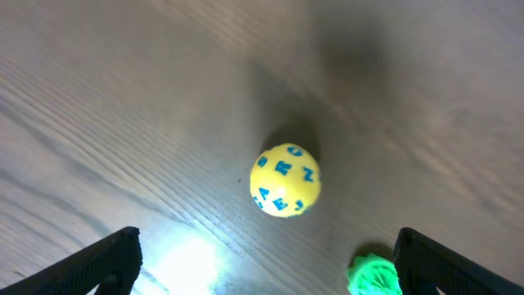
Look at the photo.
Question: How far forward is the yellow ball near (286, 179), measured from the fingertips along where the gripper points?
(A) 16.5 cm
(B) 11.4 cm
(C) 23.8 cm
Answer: (B) 11.4 cm

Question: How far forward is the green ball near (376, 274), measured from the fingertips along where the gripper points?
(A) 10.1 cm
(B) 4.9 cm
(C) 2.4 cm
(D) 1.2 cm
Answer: (A) 10.1 cm

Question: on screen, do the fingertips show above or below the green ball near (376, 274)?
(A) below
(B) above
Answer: (B) above

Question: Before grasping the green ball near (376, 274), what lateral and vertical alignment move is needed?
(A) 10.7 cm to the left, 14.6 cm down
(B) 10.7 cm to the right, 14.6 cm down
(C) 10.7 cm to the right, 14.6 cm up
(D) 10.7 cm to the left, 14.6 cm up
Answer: (B) 10.7 cm to the right, 14.6 cm down

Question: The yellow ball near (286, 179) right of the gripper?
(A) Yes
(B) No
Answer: (A) Yes

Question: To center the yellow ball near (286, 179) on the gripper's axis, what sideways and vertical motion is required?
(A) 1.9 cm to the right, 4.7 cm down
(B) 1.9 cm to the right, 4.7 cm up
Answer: (A) 1.9 cm to the right, 4.7 cm down

